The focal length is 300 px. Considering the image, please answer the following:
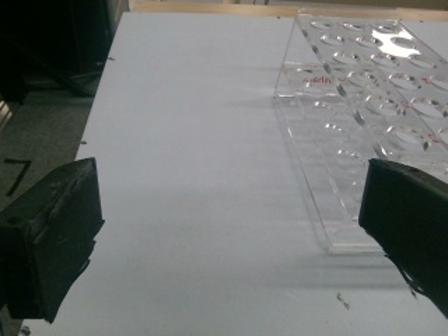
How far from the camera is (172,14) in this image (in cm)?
38.1

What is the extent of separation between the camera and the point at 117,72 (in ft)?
0.924

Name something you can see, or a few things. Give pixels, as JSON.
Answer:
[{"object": "clear rack", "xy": [394, 105]}]

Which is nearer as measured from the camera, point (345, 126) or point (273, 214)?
point (273, 214)

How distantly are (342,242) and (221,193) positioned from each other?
7.5cm

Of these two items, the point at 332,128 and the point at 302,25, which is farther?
the point at 332,128

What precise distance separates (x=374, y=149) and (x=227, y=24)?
0.298 m

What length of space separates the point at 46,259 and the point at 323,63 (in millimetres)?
176

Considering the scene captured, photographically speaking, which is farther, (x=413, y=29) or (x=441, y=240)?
(x=413, y=29)

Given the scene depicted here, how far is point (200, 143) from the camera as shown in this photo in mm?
226

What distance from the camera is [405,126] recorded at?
0.146 metres

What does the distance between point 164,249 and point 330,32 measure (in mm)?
178

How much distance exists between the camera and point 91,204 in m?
0.084

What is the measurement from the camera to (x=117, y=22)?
4.697ft

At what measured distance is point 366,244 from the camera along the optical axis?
0.589ft

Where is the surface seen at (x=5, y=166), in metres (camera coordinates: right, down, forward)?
(-0.797, -0.007, 1.037)

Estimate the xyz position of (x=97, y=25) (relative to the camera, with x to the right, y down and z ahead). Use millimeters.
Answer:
(-547, -613, 1264)

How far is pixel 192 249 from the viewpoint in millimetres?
166
